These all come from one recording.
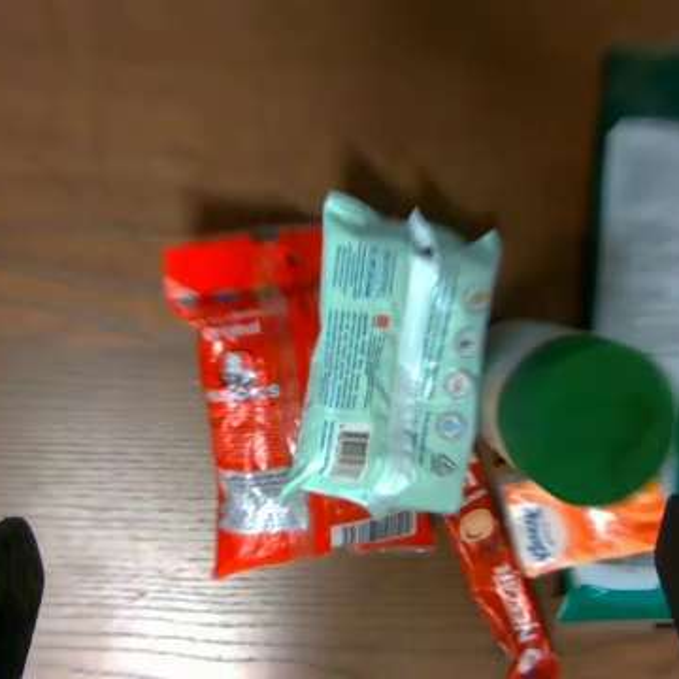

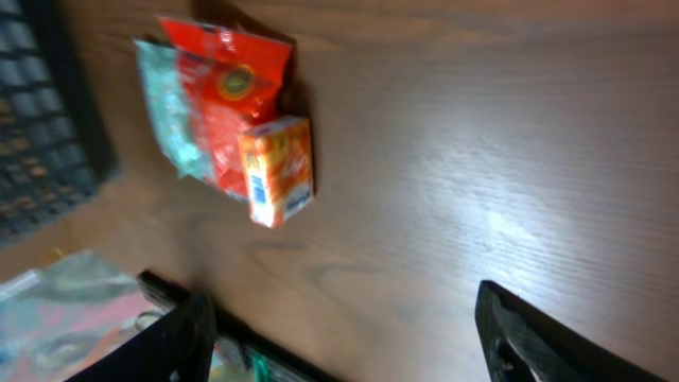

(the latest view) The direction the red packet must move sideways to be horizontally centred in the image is right.
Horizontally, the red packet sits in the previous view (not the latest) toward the right.
